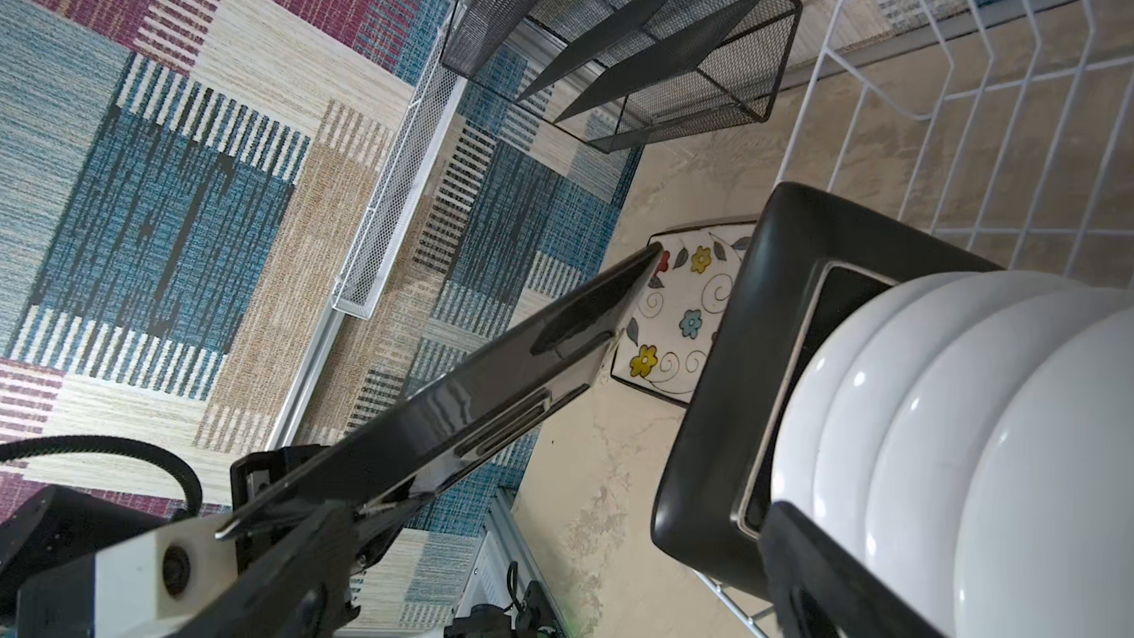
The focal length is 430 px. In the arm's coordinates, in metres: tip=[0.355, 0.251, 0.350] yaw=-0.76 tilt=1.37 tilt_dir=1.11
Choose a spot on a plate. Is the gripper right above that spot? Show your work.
Plate: at (1061, 552)
Spot straight below the gripper: (1052, 628)
Offset right in the picture ≈ 0.050 m
Offset up in the picture ≈ 0.005 m
Picture right, in the arm's axes = (cos(yaw), sin(yaw)) = (cos(-0.76), sin(-0.76)) = (0.725, -0.689)
Picture up, in the arm's axes = (-sin(yaw), cos(yaw)) = (0.689, 0.725)
Move = offset right × picture right + offset up × picture up = 0.050 × (0.725, -0.689) + 0.005 × (0.689, 0.725) = (0.040, -0.031) m
Target = tip + move = (0.355, 0.251) + (0.040, -0.031) = (0.395, 0.220) m
Length of the move = √(0.040² + (-0.031)²) = 0.051 m
Lined up (within 0.02 m)? 0.051 ≥ 0.02, so no
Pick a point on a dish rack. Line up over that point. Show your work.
Dish rack: at (1057, 207)
Spot straight below the gripper: (1052, 628)
Offset right in the picture ≈ 0.134 m
Offset up in the picture ≈ 0.202 m
Picture right, in the arm's axes = (cos(yaw), sin(yaw)) = (cos(-0.76), sin(-0.76)) = (0.725, -0.689)
Picture up, in the arm's axes = (-sin(yaw), cos(yaw)) = (0.689, 0.725)
Move = offset right × picture right + offset up × picture up = 0.134 × (0.725, -0.689) + 0.202 × (0.689, 0.725) = (0.236, 0.054) m
Target = tip + move = (0.355, 0.251) + (0.236, 0.054) = (0.591, 0.305) m
Length of the move = √(0.236² + 0.054²) = 0.242 m
Lined up to begin with (within 0.02 m)? 0.242 ≥ 0.02, so no
